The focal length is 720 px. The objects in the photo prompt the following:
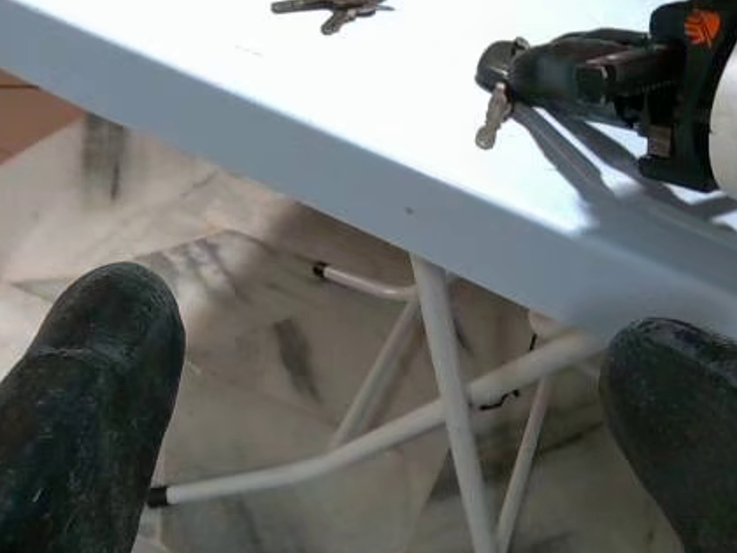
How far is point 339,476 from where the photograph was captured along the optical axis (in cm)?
96.2

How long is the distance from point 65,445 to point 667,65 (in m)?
0.219

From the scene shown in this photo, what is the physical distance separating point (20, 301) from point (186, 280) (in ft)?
0.821

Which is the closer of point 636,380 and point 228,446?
point 636,380

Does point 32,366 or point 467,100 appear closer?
point 32,366

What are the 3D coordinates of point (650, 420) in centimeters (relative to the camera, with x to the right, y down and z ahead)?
(3.6, 1.9, 9.2)

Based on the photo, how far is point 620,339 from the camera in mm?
101

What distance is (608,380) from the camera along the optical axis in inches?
4.06

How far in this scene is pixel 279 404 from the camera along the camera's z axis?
1.018 m

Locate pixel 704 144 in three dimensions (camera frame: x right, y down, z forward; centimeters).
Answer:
(10.6, -4.1, 22.7)

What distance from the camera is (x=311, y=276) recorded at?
3.980ft

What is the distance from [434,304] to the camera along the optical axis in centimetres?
57.7

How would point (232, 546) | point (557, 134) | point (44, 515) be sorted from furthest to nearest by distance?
point (232, 546), point (557, 134), point (44, 515)

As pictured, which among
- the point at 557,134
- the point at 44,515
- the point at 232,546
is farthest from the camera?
the point at 232,546

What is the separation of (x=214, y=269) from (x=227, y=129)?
0.913 metres

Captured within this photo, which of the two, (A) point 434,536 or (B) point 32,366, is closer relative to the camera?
(B) point 32,366

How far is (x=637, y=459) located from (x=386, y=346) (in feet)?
3.278

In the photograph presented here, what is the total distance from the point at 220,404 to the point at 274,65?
0.772 metres

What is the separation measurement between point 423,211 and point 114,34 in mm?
146

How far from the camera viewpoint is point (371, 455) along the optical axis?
0.819 meters

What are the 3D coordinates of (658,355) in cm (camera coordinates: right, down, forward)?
(3.6, 1.0, 9.0)

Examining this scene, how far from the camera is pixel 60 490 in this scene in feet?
0.200

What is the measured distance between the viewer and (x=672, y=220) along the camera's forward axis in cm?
26.5
